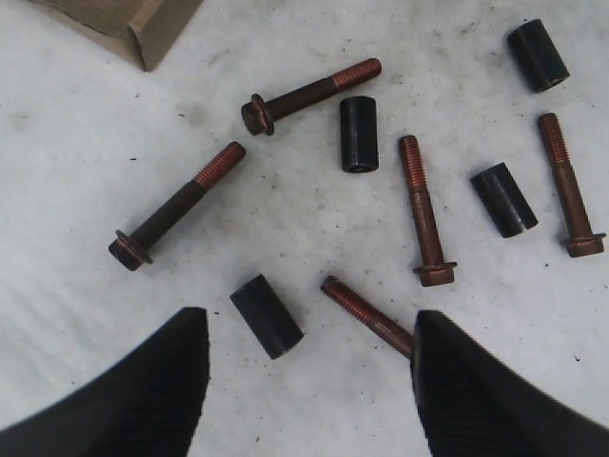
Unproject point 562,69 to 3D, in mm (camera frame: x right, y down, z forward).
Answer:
(128, -69, 237)

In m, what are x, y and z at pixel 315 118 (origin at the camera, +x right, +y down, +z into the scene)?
(0.005, -0.044, 0.232)

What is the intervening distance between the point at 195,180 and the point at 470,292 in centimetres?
14.1

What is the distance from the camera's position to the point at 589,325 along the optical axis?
0.763 ft

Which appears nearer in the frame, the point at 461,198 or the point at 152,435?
the point at 152,435

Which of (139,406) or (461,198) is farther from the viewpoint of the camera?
(461,198)

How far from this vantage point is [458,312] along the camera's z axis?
0.226 meters

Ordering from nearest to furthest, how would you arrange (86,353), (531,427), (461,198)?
(531,427), (86,353), (461,198)

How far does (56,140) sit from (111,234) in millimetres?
50

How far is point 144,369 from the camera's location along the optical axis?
0.277ft

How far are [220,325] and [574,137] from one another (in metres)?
0.203

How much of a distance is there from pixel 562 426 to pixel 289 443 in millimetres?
161

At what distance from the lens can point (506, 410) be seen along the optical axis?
74 millimetres

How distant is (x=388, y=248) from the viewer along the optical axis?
22.6 centimetres

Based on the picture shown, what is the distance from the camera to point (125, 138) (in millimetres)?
219

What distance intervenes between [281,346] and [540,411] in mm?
135

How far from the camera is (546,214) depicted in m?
0.239

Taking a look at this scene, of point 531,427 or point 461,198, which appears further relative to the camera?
point 461,198

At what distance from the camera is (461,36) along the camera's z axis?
248 mm

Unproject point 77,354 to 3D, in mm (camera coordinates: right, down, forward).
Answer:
(-97, 63, 203)

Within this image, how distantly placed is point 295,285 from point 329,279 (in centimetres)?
1.6

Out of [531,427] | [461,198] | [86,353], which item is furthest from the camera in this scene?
[461,198]

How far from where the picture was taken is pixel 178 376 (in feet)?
0.311
